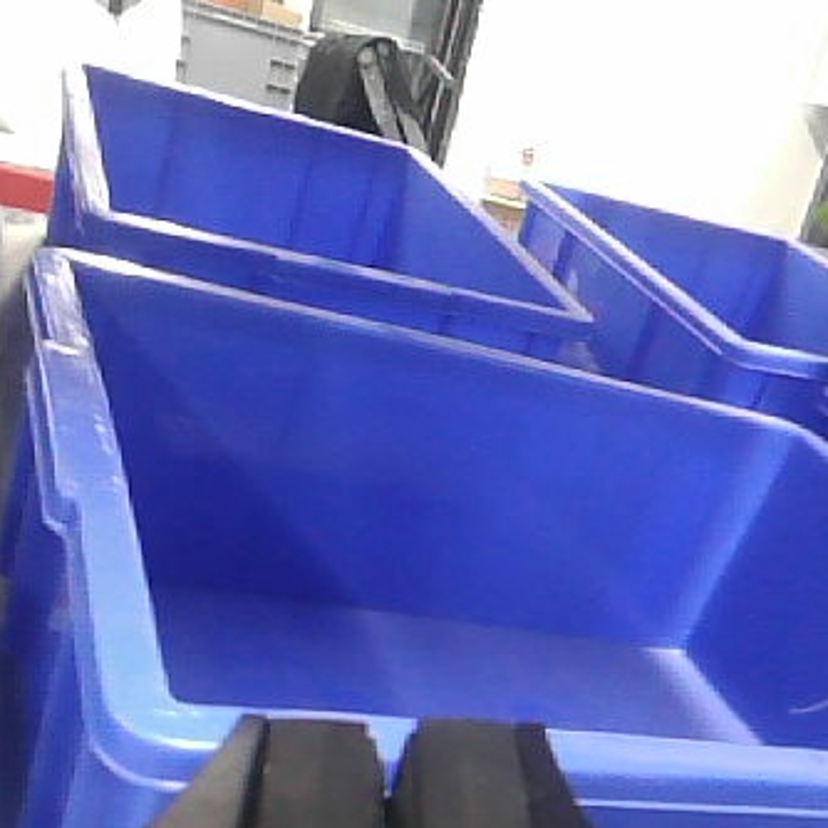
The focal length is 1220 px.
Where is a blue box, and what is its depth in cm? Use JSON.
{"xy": [179, 179], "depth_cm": 115.8}
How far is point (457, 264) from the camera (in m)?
1.032
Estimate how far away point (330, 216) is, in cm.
118.5
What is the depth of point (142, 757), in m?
0.300
